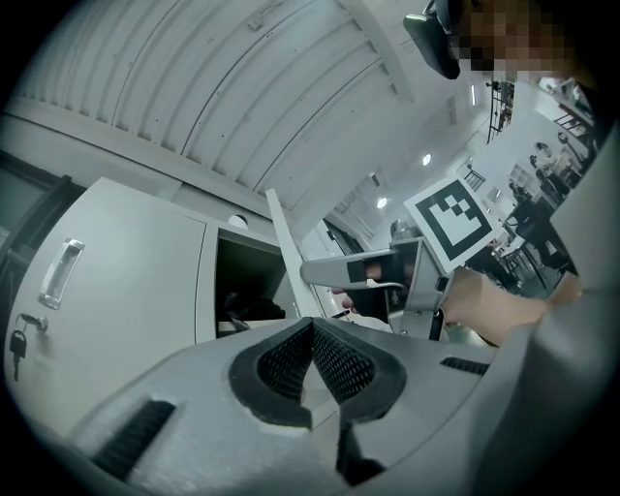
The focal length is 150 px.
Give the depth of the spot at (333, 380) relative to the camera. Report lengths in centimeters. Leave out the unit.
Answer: 7.1
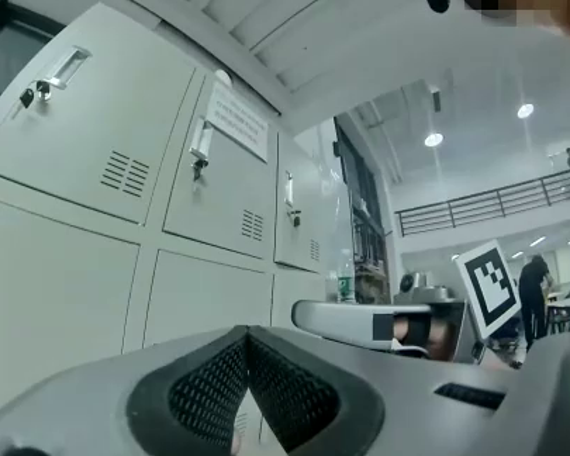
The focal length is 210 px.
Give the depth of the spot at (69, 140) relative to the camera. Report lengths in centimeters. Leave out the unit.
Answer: 19.7
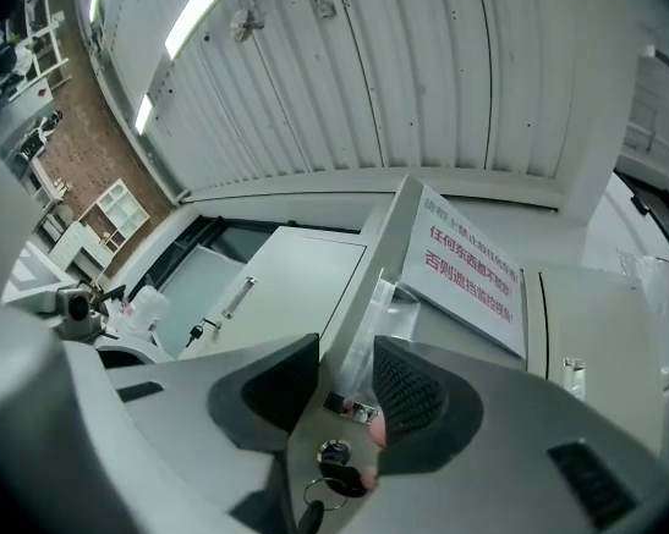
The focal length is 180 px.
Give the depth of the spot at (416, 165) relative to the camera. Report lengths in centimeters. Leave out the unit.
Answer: 113.1
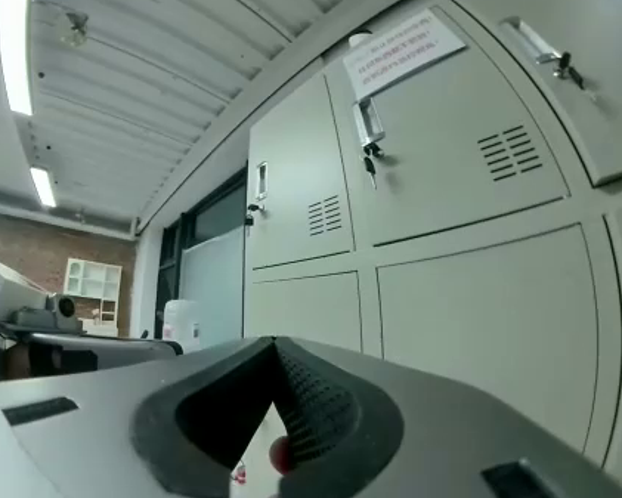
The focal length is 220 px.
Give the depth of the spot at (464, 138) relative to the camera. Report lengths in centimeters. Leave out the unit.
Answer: 25.7
